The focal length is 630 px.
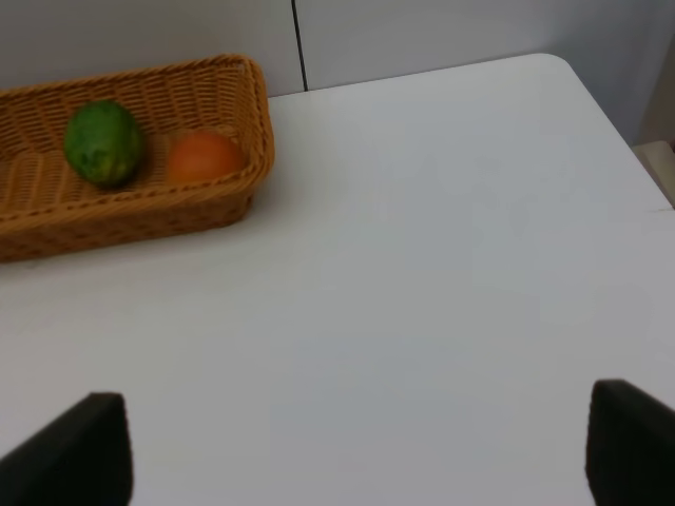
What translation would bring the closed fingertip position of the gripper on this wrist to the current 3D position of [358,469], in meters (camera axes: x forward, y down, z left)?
(0.264, 0.097, -0.009)

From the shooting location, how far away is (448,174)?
0.567 meters

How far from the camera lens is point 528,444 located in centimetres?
38.4

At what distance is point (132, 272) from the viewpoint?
1.705 feet

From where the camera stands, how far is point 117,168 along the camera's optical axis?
1.804ft

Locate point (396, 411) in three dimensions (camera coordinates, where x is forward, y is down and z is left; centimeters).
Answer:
(40.8, 9.9, -3.9)

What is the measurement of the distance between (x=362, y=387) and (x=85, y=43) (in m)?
0.431

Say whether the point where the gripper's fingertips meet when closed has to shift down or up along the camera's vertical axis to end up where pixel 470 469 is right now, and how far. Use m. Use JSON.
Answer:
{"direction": "down", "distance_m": 0.094}

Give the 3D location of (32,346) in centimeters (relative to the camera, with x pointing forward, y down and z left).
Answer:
(47.6, 6.6, 22.5)

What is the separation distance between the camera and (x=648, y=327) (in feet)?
1.423

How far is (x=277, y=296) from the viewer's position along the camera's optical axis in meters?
0.486

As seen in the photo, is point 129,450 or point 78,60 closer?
point 129,450

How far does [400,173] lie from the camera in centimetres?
57.5

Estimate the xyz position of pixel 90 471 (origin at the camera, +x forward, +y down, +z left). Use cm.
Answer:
(10.3, 3.5, 3.9)

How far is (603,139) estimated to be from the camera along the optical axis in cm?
58.0

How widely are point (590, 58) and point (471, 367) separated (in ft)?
1.477

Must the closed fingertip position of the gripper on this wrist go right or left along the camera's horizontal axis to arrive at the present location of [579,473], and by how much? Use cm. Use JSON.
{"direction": "right", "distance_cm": 13.5}

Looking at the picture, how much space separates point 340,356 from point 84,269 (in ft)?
0.766

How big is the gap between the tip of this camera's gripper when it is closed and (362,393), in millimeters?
306

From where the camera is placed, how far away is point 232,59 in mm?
614

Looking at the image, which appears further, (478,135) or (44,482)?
(478,135)

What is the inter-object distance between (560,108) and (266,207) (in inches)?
11.91

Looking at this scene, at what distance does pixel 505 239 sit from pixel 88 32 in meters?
0.430

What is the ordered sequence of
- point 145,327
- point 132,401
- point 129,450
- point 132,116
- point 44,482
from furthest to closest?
point 132,116 → point 145,327 → point 132,401 → point 129,450 → point 44,482

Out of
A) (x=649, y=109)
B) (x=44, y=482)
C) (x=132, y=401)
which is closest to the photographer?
(x=44, y=482)

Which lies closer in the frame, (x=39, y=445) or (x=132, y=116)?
(x=39, y=445)

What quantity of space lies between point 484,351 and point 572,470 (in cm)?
9.3
